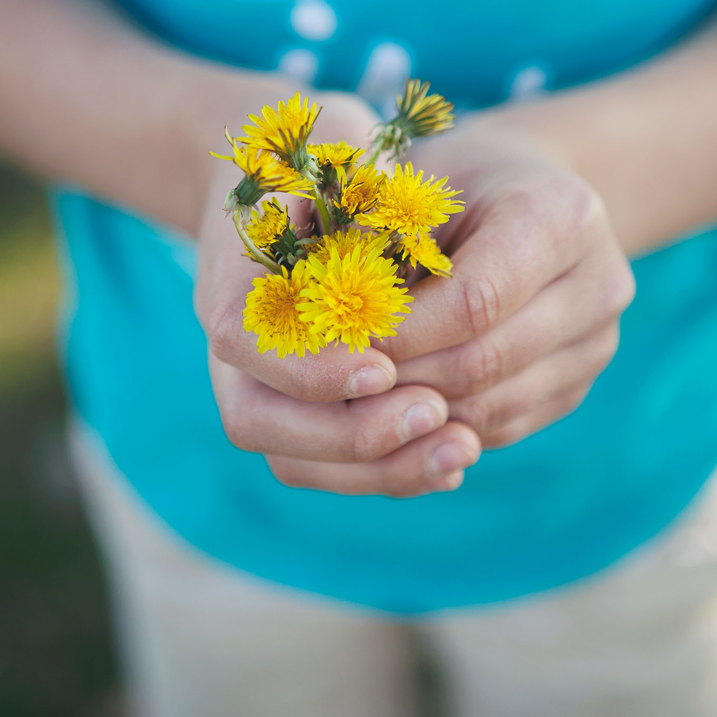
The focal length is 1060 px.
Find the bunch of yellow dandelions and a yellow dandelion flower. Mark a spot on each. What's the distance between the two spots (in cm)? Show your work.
Bunch of yellow dandelions: pixel (344, 230), depth ≈ 34.4 cm
Yellow dandelion flower: pixel (354, 298), depth ≈ 32.3 cm
Gap in the image plane ≈ 2.3 cm
Depth gap = 34.4 - 32.3 = 2.1 cm
Straight-line distance = sqrt(gap in the image plane^2 + depth gap^2) = sqrt(2.3^2 + 2.1^2) = 3.1 cm
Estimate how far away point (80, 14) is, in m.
0.47
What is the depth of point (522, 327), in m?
0.36
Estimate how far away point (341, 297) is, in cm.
32.1
